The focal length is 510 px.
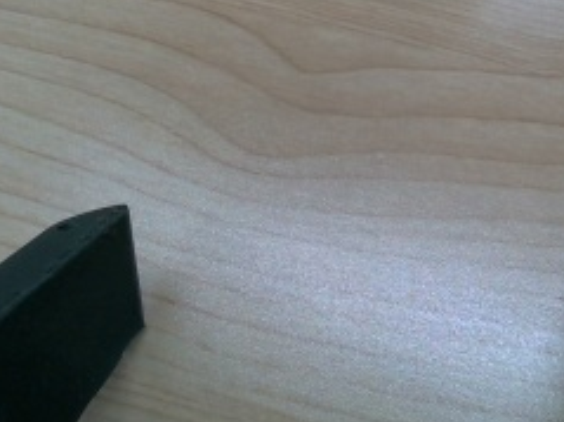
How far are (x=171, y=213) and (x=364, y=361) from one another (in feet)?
0.162

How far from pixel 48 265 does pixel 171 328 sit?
3.6cm

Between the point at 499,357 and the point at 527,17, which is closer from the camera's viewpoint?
the point at 499,357

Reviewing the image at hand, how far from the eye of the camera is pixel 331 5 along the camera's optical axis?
0.426 ft

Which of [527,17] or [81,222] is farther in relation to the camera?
[527,17]

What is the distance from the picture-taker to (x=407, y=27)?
12.5cm

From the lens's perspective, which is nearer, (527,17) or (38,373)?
(38,373)

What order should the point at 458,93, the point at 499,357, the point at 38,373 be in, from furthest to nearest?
the point at 458,93 > the point at 499,357 > the point at 38,373

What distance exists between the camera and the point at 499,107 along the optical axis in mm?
112

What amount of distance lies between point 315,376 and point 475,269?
0.037 meters

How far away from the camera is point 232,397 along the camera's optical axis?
9.3cm

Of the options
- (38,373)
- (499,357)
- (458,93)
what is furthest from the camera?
(458,93)

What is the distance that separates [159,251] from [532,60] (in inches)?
3.78

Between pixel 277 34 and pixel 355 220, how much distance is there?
0.054 meters

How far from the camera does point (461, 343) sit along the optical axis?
92 mm

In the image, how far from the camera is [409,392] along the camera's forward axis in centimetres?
9.0

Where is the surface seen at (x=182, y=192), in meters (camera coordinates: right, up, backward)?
(-0.021, 0.004, -0.112)

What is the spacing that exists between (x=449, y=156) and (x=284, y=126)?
1.47 inches

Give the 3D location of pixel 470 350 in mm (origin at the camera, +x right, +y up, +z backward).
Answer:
(35, -26, -92)

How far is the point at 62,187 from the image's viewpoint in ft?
0.379

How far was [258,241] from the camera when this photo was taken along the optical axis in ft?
0.345

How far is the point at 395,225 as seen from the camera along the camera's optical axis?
4.07 inches

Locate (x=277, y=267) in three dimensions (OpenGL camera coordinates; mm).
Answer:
(-1, -11, -102)
